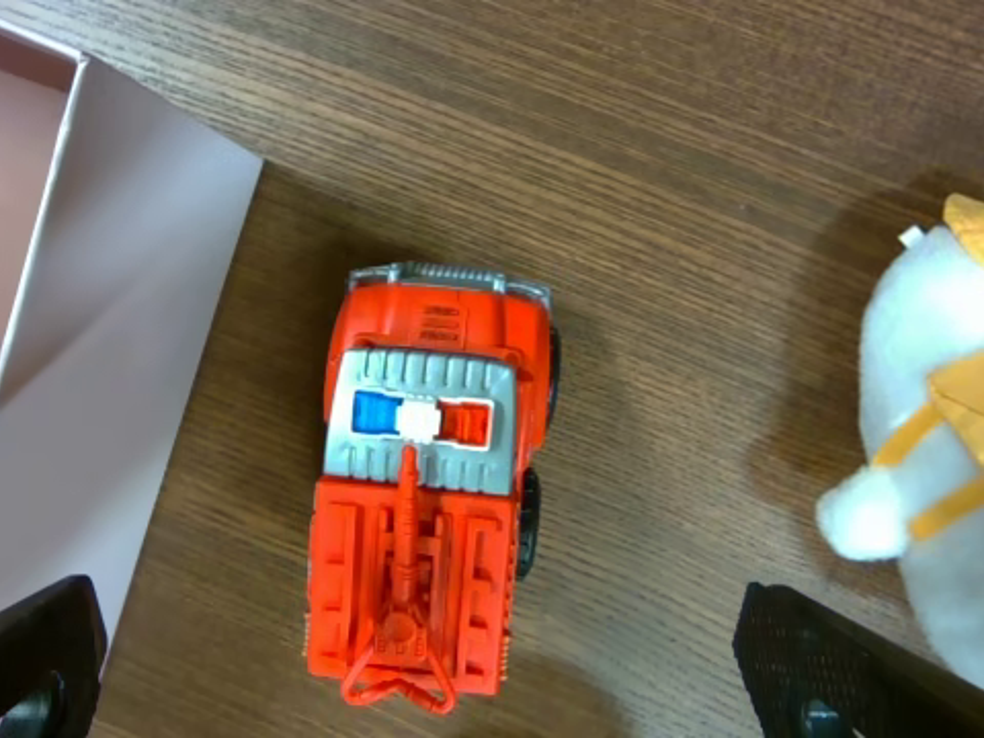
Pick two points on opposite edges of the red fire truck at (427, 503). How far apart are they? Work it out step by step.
True size ≈ 10.4 cm
Edge pixels: (408, 697), (451, 267)
Size in pixels = √((451 − 408)² + (697 − 267)²) = 432 px
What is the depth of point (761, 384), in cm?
20.1
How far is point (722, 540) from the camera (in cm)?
20.7
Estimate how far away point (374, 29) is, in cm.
20.0
